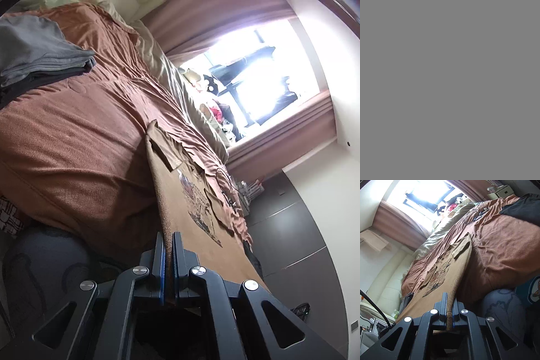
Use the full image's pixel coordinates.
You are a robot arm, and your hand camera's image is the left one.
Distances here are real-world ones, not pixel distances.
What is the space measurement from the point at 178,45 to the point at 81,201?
172.6 cm

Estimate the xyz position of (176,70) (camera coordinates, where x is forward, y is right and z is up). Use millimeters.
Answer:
(1238, -11, 933)

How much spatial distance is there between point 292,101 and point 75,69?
8.971ft

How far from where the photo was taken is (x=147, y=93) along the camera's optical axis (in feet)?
2.52

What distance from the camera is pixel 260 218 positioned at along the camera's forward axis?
6.534 ft

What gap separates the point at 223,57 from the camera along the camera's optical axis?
1762 millimetres

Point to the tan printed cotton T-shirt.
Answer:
(194, 211)

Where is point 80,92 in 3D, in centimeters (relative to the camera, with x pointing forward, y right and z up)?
(30.2, -22.1, 20.7)

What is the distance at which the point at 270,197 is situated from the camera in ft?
6.85

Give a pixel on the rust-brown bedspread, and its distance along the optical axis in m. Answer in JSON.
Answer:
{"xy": [69, 133], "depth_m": 0.221}

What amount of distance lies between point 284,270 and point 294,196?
95.4cm

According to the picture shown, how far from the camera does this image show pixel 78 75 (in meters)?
0.32

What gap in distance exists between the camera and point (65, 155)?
0.20 meters

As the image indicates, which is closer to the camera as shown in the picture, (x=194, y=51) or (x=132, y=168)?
(x=132, y=168)

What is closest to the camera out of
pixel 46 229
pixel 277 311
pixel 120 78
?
pixel 277 311

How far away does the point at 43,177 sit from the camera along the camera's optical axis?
0.520 feet

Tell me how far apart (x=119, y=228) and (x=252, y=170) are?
221.9 centimetres

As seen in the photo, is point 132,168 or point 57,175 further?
point 132,168

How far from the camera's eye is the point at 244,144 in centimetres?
193.8
